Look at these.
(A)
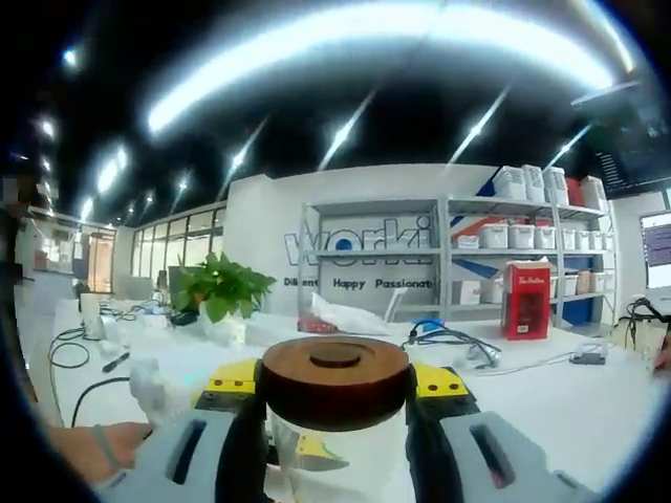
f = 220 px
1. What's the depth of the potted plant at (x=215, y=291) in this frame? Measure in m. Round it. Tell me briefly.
The camera is 0.6 m from the potted plant at (x=215, y=291).
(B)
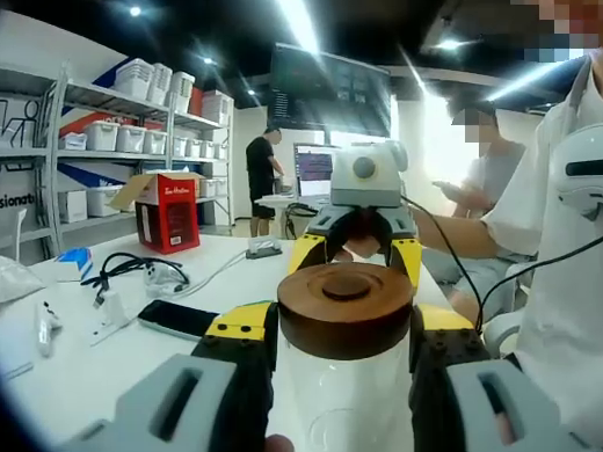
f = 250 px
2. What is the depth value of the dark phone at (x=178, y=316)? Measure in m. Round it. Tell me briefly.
0.4 m, roughly.
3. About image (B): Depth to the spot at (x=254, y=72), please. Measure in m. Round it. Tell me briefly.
It's 3.6 m away.
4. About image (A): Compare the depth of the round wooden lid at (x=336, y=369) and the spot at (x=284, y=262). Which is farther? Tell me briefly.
The spot at (x=284, y=262) lies farther out.
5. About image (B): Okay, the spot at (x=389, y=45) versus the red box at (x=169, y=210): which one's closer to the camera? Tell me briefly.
The red box at (x=169, y=210), it seems.
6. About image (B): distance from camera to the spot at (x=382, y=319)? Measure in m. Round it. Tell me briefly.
I'd estimate 0.1 m.
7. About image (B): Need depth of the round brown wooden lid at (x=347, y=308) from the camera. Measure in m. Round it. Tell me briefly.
I'd say 0.1 m.
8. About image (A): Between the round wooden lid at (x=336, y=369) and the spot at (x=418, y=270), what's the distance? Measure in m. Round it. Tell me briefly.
Approximately 2.8 m.
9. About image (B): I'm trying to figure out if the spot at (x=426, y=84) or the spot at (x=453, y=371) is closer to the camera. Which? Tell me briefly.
The spot at (x=453, y=371) is in front.
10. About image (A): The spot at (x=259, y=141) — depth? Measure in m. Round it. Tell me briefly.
Approximately 2.8 m.
